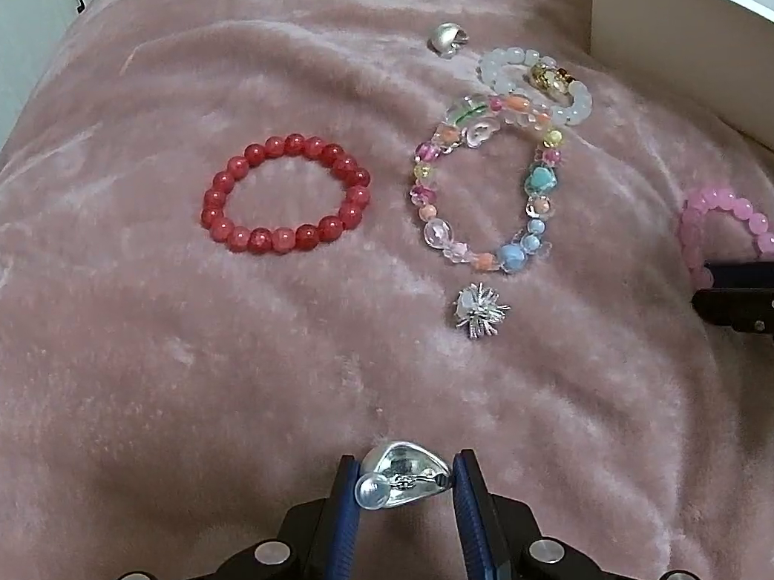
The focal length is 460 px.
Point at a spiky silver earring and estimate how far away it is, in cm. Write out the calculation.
Pixel: (479, 308)
Edge pixels: (456, 299), (499, 324)
Span in pixels = sqrt((499 - 456)^2 + (324 - 299)^2) = 50 px
Actual span ≈ 1.8 cm
Depth = focal length * actual span / span in pixels = 460 * 1.8 / 50 = 16.6 cm
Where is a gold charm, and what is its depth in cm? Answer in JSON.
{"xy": [556, 83], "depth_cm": 20.8}
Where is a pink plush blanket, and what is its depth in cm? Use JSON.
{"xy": [172, 399], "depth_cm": 15.0}
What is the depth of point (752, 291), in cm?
14.6
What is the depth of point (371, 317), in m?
0.163
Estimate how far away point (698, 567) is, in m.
0.136
